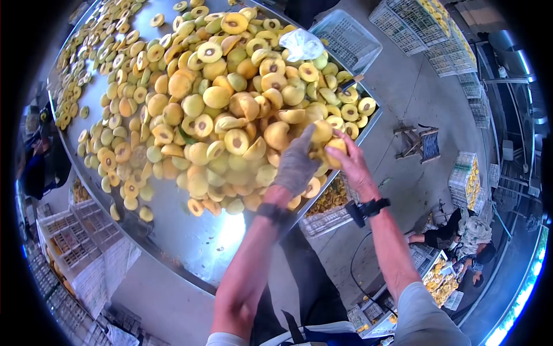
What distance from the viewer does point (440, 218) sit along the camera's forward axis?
1365 mm

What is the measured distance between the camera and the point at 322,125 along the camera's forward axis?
0.400 meters

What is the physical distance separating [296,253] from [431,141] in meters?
1.143

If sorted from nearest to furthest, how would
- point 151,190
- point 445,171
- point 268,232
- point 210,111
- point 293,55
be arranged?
point 268,232
point 293,55
point 210,111
point 151,190
point 445,171

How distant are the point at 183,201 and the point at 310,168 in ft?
1.596

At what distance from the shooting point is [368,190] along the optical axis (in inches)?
14.32

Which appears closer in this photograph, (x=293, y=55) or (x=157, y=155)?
(x=293, y=55)

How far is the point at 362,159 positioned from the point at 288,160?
0.178m

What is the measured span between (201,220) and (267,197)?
1.332ft

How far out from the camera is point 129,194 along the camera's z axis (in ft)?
1.595

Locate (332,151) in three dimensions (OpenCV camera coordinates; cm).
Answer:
(10.8, -6.0, 38.4)

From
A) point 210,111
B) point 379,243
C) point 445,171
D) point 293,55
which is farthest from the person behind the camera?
point 445,171

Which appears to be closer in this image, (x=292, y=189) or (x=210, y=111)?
(x=292, y=189)

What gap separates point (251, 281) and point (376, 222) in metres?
0.288

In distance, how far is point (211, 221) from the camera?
0.609m

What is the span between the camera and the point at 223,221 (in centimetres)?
61.5

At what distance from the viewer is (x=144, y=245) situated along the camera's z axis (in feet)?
1.843

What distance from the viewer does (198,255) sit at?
0.621 meters

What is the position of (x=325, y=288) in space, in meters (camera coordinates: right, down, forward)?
(0.133, 0.361, 0.486)

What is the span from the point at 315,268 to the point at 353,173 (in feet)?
1.253

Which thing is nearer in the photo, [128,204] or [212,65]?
[212,65]

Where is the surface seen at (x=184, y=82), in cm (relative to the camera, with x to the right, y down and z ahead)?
(-28.9, -27.5, 39.6)

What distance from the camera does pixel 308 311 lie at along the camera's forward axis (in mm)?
464
